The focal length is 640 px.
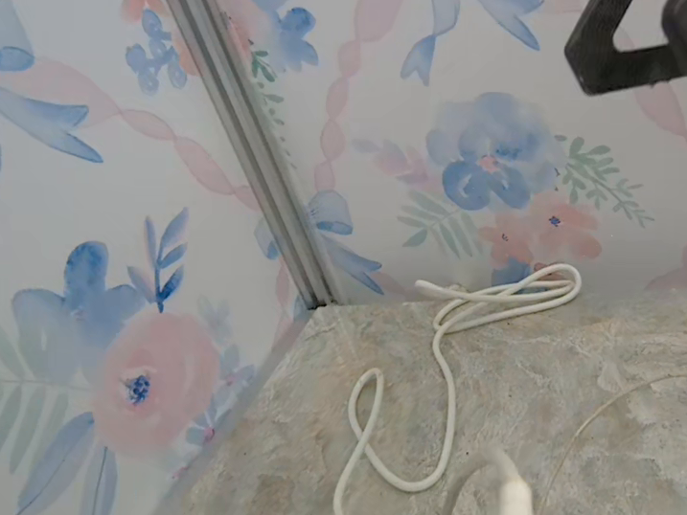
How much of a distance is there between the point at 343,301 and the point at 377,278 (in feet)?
0.23

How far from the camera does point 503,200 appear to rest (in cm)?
71.4

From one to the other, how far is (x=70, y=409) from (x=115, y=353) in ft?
0.19

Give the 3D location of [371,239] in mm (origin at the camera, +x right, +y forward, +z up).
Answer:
(42, 827, 21)

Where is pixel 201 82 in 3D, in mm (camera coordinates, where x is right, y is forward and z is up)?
(-144, 767, 182)

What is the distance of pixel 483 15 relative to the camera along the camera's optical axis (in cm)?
61.1

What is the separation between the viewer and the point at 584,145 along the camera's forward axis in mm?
634

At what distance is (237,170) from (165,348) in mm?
206

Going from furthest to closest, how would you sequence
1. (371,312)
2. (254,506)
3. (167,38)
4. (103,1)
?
1. (371,312)
2. (167,38)
3. (103,1)
4. (254,506)

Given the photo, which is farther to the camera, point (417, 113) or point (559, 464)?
point (417, 113)

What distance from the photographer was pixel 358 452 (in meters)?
0.57

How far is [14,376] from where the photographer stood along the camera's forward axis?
59.9 cm

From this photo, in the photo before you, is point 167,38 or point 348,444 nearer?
point 348,444

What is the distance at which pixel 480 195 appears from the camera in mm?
723

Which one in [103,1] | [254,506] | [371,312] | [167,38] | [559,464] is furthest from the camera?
[371,312]

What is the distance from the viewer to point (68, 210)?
639 mm

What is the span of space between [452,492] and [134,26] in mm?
516

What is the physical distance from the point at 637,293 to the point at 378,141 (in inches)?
13.03

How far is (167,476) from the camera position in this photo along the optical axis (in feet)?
2.32

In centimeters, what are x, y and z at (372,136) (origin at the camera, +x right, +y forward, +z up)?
(3.8, 74.6, 13.0)

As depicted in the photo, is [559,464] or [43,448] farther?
[43,448]

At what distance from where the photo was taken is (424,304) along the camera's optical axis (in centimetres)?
76.1

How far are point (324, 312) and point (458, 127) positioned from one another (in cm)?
27.9
